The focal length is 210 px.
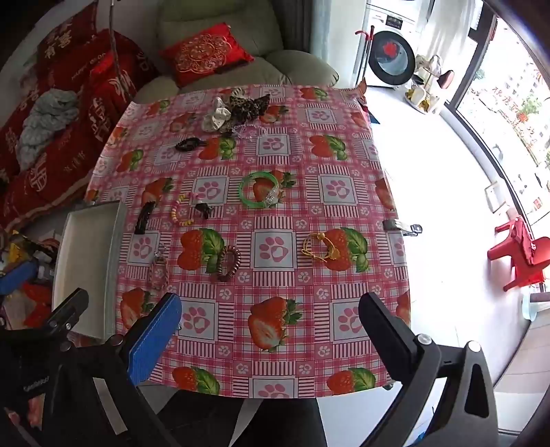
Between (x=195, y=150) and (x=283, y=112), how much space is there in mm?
251

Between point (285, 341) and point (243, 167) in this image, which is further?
point (243, 167)

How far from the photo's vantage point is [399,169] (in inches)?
44.59

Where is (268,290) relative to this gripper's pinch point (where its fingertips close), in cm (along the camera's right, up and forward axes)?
(-0.2, -5.3, 20.1)

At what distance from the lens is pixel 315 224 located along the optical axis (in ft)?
1.222

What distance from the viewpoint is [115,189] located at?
42.7cm

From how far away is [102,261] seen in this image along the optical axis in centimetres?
34.7

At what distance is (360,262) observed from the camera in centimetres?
34.4

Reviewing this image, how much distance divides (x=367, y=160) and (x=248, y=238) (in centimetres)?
32.3

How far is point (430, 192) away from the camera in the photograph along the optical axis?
1055 mm

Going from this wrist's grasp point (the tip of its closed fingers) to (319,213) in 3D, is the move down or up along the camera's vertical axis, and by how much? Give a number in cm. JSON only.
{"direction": "up", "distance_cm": 7.5}

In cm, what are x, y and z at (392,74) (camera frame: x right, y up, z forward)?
(97.8, 127.6, 109.4)

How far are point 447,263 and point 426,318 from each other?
0.349 metres

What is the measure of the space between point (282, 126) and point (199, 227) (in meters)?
0.316

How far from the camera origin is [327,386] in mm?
266

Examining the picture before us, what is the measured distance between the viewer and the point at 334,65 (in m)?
0.920

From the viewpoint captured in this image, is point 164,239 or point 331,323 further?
point 164,239

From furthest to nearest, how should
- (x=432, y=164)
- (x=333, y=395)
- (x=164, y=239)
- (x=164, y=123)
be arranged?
(x=432, y=164)
(x=164, y=123)
(x=164, y=239)
(x=333, y=395)

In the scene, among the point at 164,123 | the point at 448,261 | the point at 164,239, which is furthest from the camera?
the point at 448,261

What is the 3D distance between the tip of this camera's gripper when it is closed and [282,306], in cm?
20.7

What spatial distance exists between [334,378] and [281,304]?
0.156 meters

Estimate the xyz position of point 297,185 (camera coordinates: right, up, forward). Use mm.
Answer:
(54, 96, 404)

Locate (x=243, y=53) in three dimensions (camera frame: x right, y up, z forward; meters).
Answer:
(-0.139, 0.959, 0.806)

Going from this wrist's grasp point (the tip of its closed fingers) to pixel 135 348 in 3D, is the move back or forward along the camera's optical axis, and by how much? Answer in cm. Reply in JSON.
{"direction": "back", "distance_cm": 6.6}

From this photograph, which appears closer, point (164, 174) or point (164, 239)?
point (164, 239)

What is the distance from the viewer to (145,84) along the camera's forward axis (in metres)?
0.768

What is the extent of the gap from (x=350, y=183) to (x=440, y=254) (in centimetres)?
95.7
